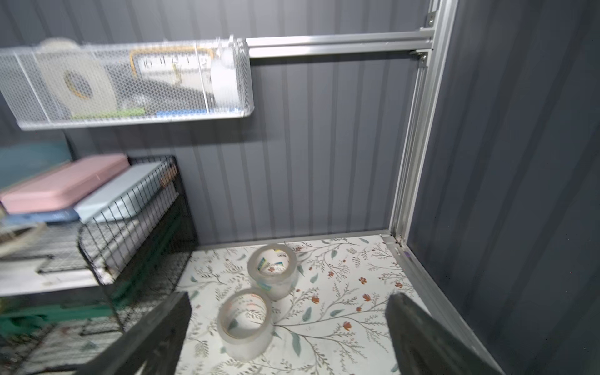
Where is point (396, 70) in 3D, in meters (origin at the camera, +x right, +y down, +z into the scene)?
(0.237, -0.238, 0.474)

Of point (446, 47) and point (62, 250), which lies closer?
point (62, 250)

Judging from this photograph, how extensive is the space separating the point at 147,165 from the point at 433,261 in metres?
0.695

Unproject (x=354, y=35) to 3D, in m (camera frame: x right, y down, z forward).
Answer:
(0.128, -0.280, 0.425)

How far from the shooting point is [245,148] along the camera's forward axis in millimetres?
517

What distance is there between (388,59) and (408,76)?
63 millimetres

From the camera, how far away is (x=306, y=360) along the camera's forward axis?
350mm

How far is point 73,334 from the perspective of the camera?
402 millimetres

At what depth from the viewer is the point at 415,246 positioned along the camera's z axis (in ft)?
1.845

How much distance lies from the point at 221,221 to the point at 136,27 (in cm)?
43.6

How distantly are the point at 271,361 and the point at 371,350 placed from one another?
0.170 metres

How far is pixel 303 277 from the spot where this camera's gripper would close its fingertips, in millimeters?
429

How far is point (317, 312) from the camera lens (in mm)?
422

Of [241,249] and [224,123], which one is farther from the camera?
[241,249]

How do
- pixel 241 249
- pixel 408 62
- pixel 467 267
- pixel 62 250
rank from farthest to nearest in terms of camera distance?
1. pixel 241 249
2. pixel 408 62
3. pixel 467 267
4. pixel 62 250

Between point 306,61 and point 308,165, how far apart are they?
0.221m

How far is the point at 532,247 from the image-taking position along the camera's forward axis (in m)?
0.296

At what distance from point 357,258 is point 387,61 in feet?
1.443

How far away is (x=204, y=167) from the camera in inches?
20.80

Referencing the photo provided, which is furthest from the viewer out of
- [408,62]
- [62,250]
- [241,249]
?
[241,249]

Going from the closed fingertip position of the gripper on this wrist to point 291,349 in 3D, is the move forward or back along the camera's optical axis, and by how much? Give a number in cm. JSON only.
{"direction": "forward", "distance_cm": 27.0}

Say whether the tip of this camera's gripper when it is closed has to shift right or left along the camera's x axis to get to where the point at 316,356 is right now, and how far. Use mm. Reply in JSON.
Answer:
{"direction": "right", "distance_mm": 42}

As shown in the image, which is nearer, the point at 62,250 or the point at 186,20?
the point at 62,250

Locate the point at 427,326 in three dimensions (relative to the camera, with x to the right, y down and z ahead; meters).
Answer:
(0.047, 0.046, 0.072)

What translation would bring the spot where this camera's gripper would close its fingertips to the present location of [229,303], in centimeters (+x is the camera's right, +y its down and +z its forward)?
(-11.8, 15.8, 29.9)

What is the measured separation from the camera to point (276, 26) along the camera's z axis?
1.390 ft

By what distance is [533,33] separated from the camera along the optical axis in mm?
281
